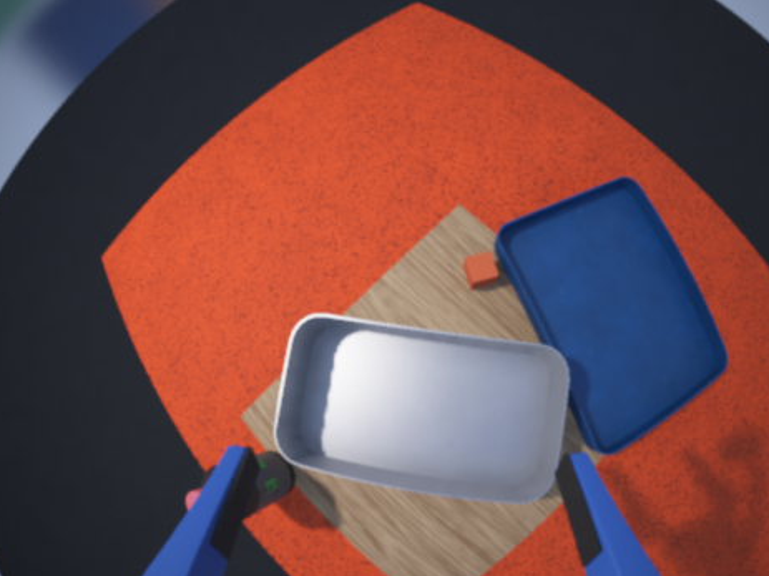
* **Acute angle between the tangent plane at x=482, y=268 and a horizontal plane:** 0°
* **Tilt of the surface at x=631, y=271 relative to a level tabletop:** 0°
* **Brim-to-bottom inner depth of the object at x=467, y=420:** 7.3 cm
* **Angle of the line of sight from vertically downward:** 19°
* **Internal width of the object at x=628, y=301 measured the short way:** 25.7 cm
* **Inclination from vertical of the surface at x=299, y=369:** 1°
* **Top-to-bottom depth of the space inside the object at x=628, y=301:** 3.0 cm
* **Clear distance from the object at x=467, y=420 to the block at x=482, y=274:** 7.2 cm
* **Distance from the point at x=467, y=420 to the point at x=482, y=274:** 18.6 cm
